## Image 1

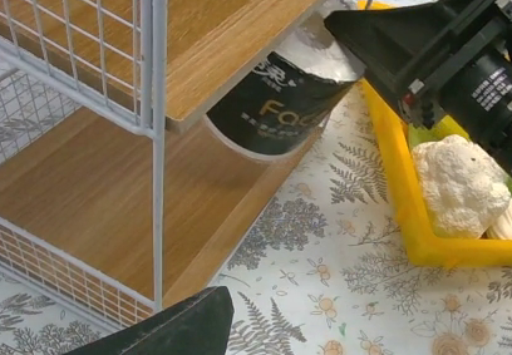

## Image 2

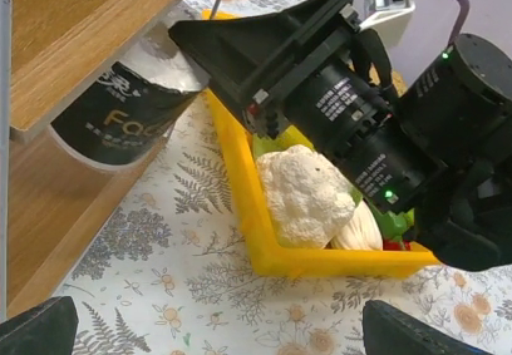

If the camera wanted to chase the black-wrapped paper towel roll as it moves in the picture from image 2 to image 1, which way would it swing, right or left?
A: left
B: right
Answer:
B: right
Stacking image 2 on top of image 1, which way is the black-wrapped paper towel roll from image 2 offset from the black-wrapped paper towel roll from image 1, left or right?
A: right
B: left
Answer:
B: left
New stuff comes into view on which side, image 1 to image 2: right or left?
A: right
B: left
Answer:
A: right
